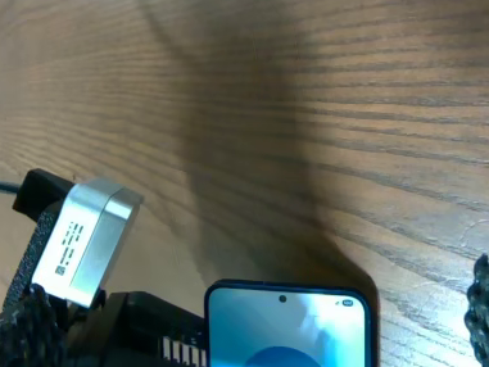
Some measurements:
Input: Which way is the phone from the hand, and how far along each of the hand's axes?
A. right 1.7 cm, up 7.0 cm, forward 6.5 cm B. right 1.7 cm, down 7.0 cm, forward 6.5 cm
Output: B
